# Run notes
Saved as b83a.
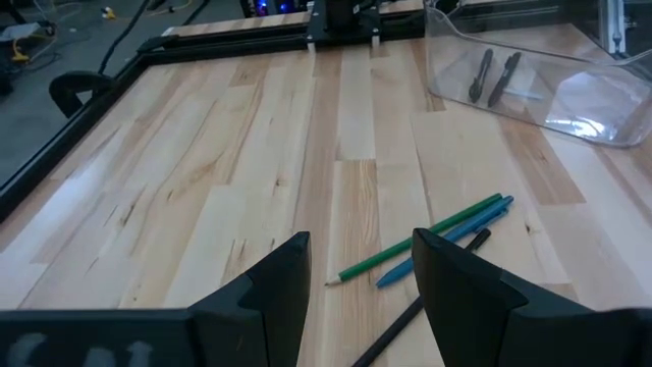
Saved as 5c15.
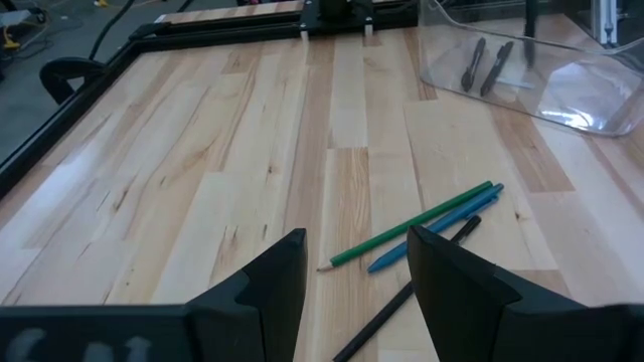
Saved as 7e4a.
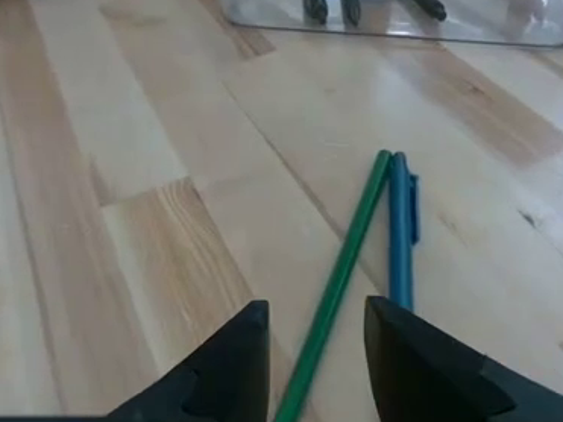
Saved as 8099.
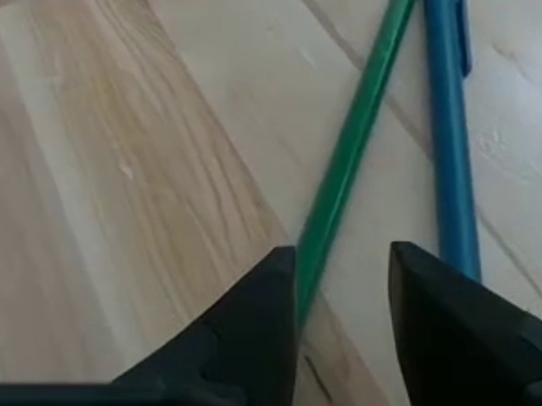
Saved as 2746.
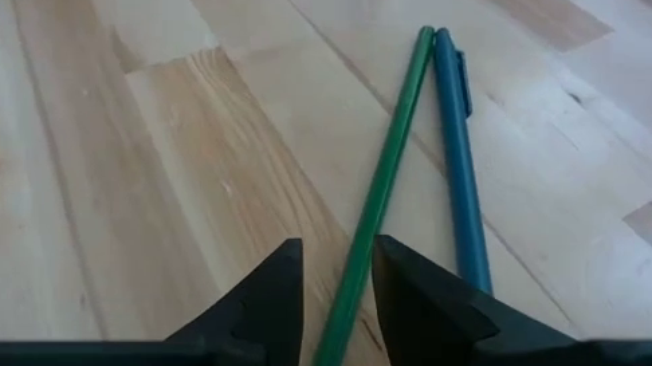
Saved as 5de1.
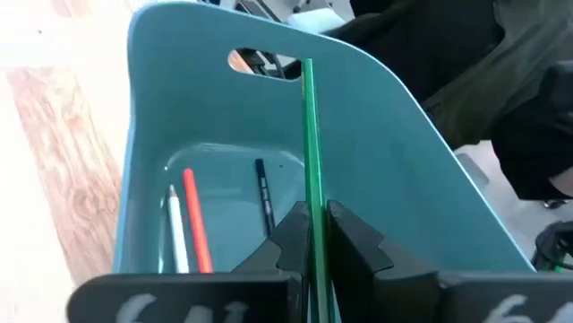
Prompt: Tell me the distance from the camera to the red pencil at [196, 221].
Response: 211 mm

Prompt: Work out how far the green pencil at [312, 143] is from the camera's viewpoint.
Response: 111 mm

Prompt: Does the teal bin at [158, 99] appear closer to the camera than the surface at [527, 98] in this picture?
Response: yes

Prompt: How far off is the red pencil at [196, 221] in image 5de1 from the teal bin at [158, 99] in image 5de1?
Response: 89 mm

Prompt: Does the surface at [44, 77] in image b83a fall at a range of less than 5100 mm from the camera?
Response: yes

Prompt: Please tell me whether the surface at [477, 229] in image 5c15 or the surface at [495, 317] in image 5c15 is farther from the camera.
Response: the surface at [477, 229] in image 5c15

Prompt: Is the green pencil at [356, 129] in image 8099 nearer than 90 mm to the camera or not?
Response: no

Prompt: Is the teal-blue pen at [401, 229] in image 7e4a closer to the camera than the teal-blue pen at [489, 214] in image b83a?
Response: yes

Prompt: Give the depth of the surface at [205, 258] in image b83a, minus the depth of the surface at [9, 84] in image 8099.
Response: 134 mm

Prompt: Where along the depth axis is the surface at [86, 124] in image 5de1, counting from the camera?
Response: 235 mm

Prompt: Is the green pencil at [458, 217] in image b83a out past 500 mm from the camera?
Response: no

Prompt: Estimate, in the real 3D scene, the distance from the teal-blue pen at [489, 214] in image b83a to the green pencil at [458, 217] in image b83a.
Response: 25 mm

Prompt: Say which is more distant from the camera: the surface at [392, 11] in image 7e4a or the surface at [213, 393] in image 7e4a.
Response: the surface at [392, 11] in image 7e4a

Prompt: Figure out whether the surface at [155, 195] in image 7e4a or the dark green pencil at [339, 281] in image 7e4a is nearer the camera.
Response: the dark green pencil at [339, 281] in image 7e4a

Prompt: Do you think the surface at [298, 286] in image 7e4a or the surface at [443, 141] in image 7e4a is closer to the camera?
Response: the surface at [298, 286] in image 7e4a

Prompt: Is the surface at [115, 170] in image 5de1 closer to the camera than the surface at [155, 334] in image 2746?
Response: no

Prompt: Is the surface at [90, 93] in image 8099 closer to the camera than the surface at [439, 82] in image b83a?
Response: yes

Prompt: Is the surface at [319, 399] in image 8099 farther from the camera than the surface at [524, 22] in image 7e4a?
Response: no

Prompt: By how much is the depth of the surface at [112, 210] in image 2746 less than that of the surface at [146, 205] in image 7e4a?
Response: 88 mm

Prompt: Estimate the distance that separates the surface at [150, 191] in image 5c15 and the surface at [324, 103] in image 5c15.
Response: 228 mm

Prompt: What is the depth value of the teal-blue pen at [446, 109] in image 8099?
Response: 155 mm

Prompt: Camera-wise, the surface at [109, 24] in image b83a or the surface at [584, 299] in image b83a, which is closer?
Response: the surface at [584, 299] in image b83a

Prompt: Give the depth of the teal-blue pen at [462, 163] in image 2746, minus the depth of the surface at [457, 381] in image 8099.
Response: 85 mm

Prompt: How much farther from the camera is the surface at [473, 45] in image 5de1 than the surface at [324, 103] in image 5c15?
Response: 168 mm

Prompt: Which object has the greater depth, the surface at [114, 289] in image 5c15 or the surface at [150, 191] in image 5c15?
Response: the surface at [150, 191] in image 5c15

